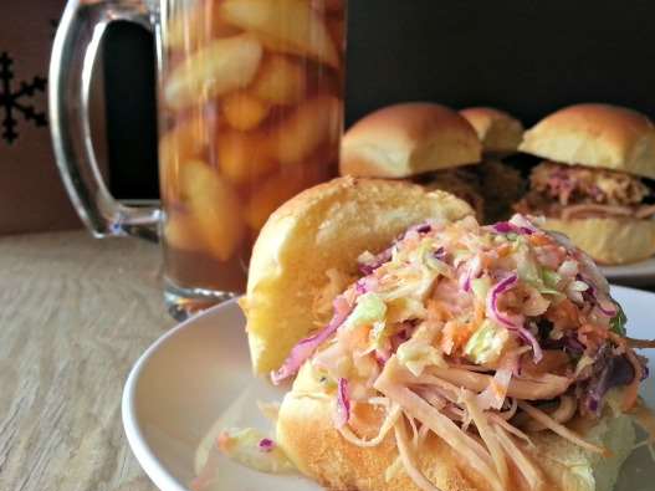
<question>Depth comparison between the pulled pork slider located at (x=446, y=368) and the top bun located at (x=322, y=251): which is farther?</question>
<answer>the top bun</answer>
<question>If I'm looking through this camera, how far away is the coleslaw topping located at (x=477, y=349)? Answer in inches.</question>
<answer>9 in</answer>
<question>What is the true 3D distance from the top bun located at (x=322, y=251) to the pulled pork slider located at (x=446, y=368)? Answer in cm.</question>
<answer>6 cm</answer>
